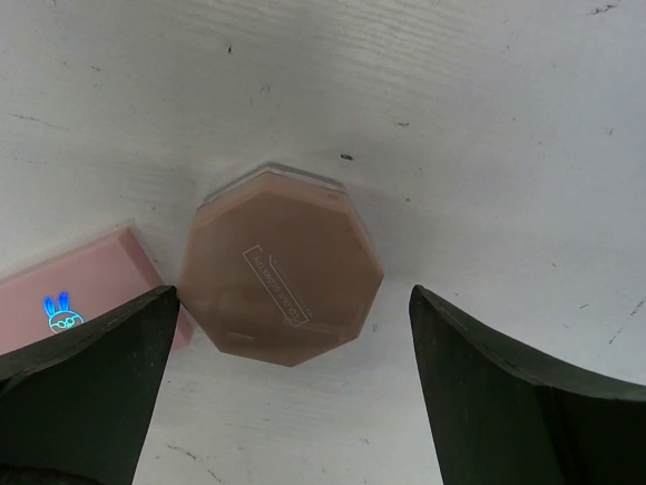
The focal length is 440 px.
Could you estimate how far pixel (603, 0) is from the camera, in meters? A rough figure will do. 0.14
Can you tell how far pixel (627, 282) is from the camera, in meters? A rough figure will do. 0.18
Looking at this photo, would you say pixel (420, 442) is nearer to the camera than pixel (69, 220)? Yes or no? No.
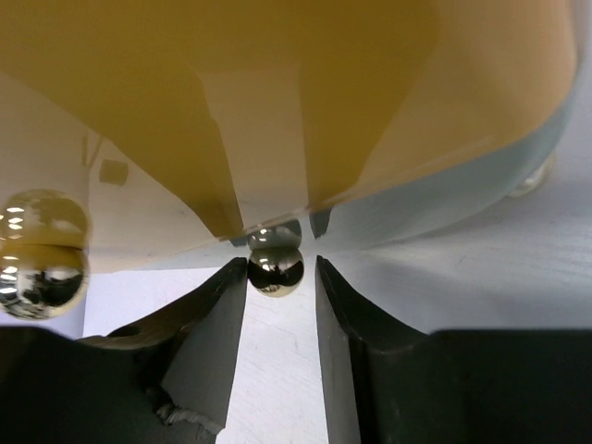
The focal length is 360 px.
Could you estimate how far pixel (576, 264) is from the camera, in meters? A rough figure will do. 0.12
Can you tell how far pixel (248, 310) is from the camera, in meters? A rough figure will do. 0.26
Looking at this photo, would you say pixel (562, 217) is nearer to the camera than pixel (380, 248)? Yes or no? Yes.
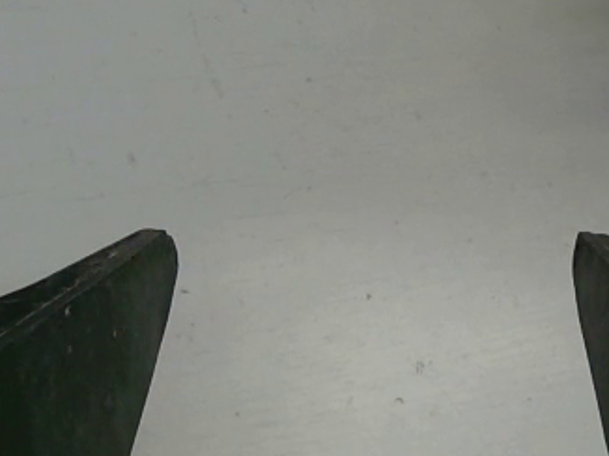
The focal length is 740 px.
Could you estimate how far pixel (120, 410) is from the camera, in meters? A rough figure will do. 0.13
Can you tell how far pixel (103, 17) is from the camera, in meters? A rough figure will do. 0.45
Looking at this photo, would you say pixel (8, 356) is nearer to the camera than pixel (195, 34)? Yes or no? Yes.
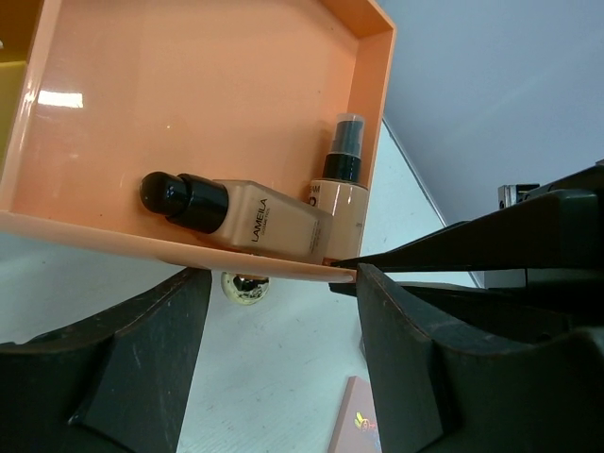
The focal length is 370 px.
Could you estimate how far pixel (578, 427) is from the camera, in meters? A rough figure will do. 0.04
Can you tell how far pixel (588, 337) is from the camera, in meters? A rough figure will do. 0.04
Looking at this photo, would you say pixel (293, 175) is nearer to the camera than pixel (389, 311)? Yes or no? No.
